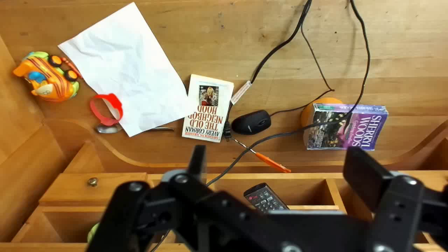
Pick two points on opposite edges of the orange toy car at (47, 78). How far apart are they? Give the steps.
Physical size ≈ 10.8 cm
Opposite edges: (33, 94), (65, 59)
Size in pixels = √((65 - 33)² + (94 - 59)²) = 47 px
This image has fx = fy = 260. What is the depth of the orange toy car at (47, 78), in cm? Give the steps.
Distance from the camera = focal length · physical size / size in pixels = 260 · 10.8 / 47 = 59.7 cm
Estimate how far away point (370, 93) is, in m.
0.631
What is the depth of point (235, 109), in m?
0.671
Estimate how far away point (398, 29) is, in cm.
53.9
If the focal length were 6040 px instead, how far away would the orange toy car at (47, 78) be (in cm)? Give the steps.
Distance from the camera = focal length · physical size / size in pixels = 6040 · 10.8 / 47 = 1387.9 cm
